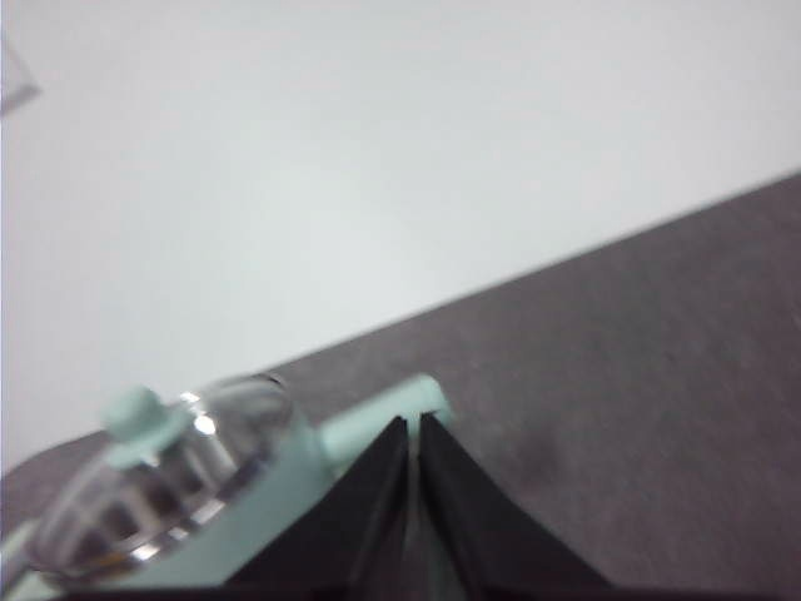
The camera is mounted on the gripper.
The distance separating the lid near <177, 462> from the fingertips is 9.4 in.
